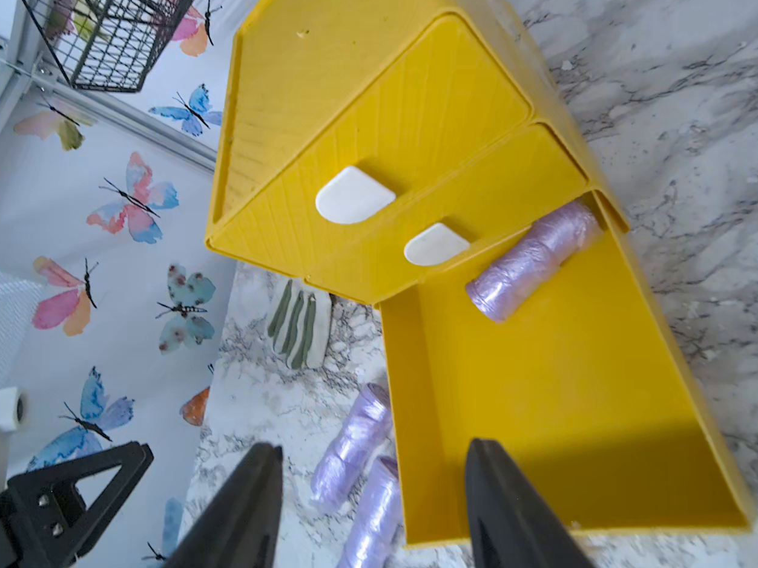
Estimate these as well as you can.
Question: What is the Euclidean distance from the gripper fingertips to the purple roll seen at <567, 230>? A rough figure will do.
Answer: about 24 cm

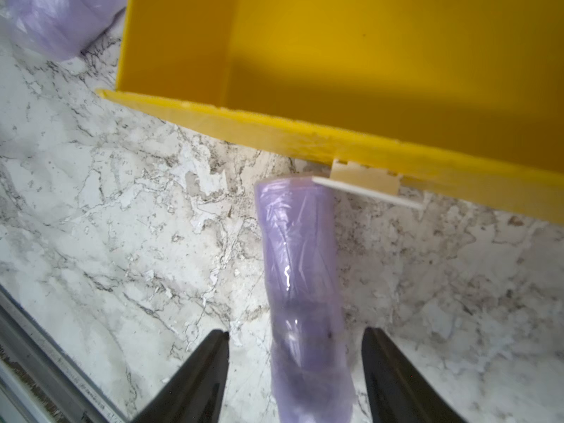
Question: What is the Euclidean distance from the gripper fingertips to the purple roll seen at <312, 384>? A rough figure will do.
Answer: about 2 cm

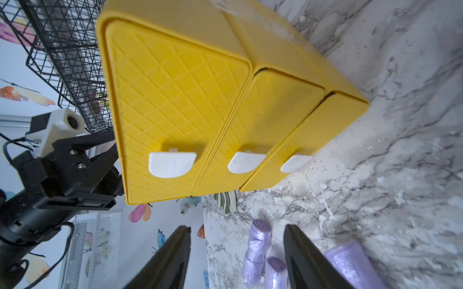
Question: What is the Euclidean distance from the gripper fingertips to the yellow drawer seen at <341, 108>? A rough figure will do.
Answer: about 15 cm

